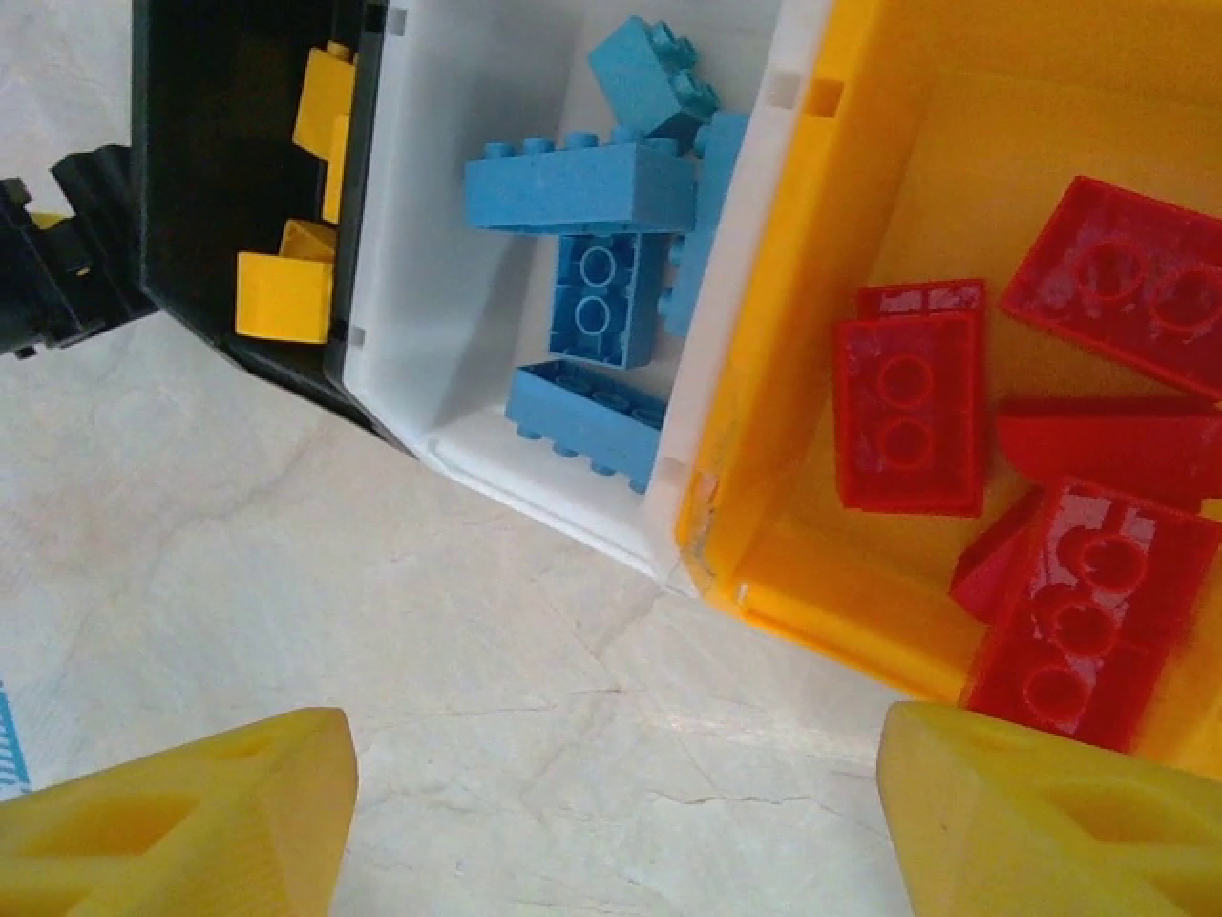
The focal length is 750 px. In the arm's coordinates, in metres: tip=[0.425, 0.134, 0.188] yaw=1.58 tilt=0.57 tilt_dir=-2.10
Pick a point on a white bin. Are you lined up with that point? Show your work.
White bin: at (478, 96)
Where the gripper would land: (866, 484)
Error right in the image: about -0.107 m
Error up in the image: about 0.119 m
Image right, in the arm's axes = (cos(yaw), sin(yaw)) = (cos(1.58), sin(1.58)) = (-0.009, 1.000)
Image up, in the arm's axes = (-sin(yaw), cos(yaw)) = (-1.000, -0.009)
Move = error right * image right + error up * image up = -0.107 * (-0.009, 1.000) + 0.119 * (-1.000, -0.009) = (-0.118, -0.108) m
Target = tip + move = (0.425, 0.134) + (-0.118, -0.108) = (0.307, 0.026) m
Distance to move = sqrt((-0.118)^2 + (-0.108)^2) = 0.160 m
Lined up (within 0.02 m)? 0.160 >= 0.02, so no
